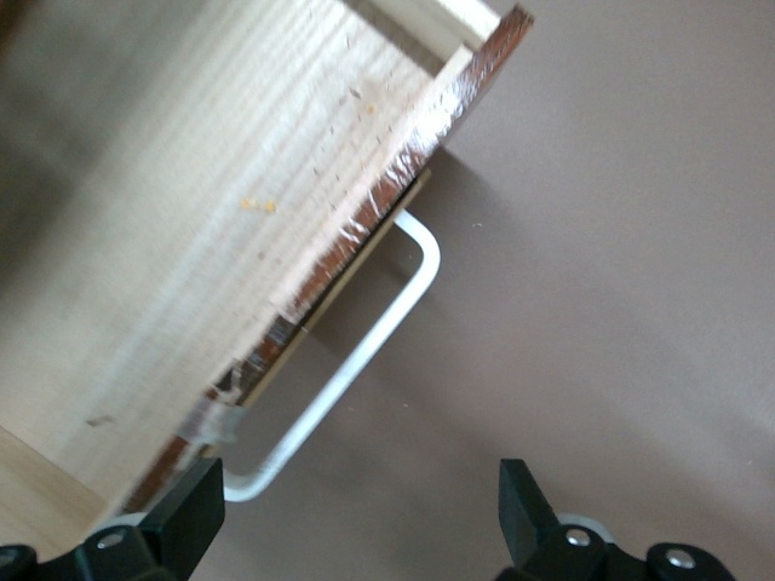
The end effector reaches the pale-wood-lined drawer at 182,206 with its fingertips after moving 10.0 centimetres to the left, 10.2 centimetres up and 9.2 centimetres forward.
